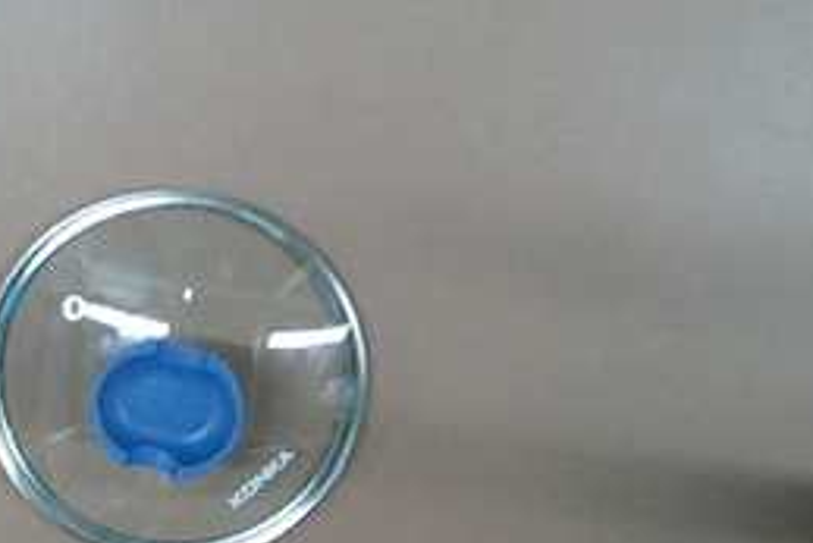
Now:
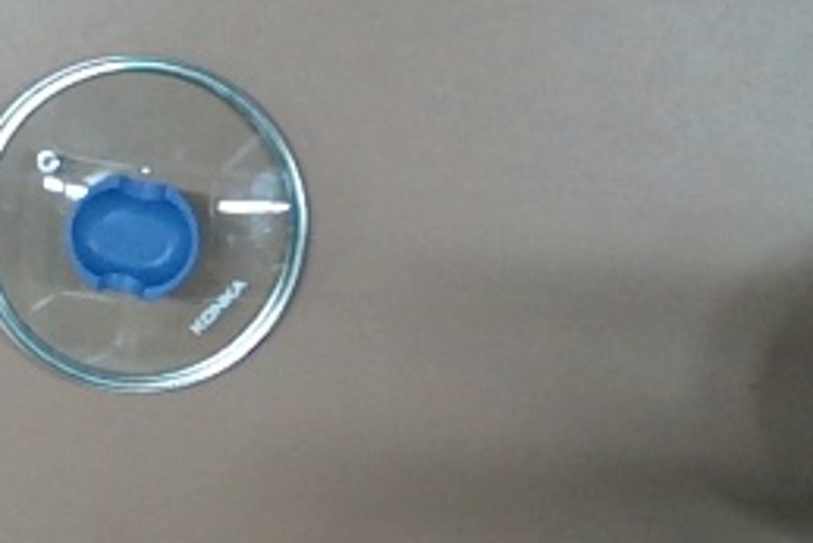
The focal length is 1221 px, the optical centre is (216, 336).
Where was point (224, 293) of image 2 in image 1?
[268, 464]
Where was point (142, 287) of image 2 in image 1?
[176, 465]
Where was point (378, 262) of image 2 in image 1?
[445, 432]
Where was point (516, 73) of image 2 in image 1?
[616, 229]
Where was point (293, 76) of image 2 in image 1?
[360, 221]
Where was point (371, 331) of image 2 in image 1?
[433, 507]
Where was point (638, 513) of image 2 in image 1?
out of view
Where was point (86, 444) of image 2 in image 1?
out of view
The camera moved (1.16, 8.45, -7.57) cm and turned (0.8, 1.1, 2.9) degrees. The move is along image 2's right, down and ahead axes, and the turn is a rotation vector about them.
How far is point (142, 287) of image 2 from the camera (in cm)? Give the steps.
In image 1: (176, 465)
Lens distortion: small
Corrected for the turn = (176, 465) rotated by (-0.8, -1.1, -2.9) degrees = (159, 485)
Shift in y = 485 - 287 = 198 px
Pixels from centre = 485 - 336 = 149 px
Depth = (focal length * move down - pixels from centre * move ahead) / shift = (1221 * 8.45 - 149 * (-7.57)) / 198 = (10317.45 - (-1127.93)) / 198 = 11445.38 / 198 = 57.8 cm
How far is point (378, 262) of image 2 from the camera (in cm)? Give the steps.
In image 1: (445, 432)
Lens distortion: small
Corrected for the turn = (445, 432) rotated by (-0.8, -1.1, -2.9) degrees = (426, 438)
Shift in y = 438 - 262 = 176 px
Pixels from centre = 438 - 336 = 102 px
Depth = (focal length * move down - pixels from centre * move ahead) / shift = (1221 * 8.45 - 102 * (-7.57)) / 176 = (10317.45 - (-772.14)) / 176 = 11089.59 / 176 = 63.0 cm
